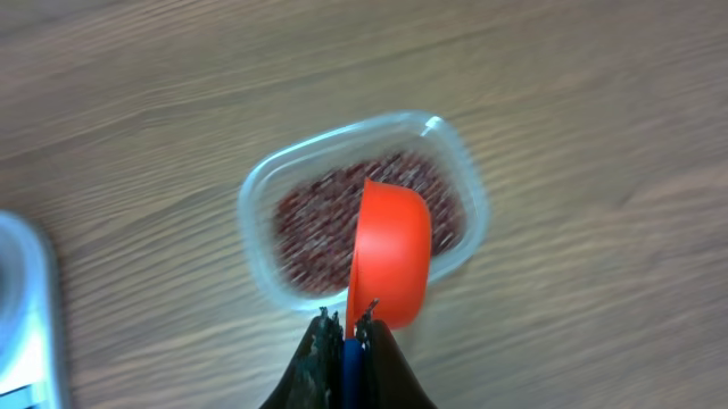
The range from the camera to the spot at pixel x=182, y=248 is 319 mm.
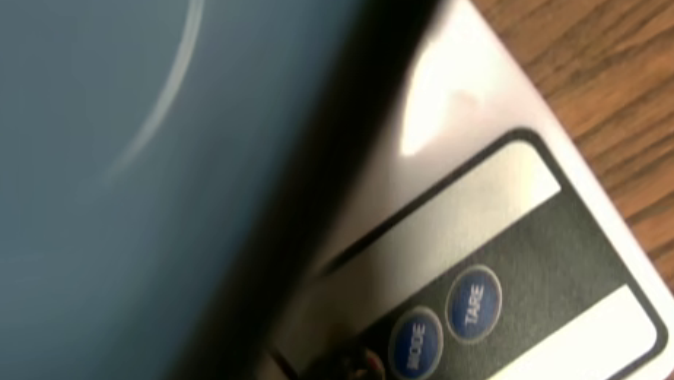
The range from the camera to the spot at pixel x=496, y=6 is 114 mm.
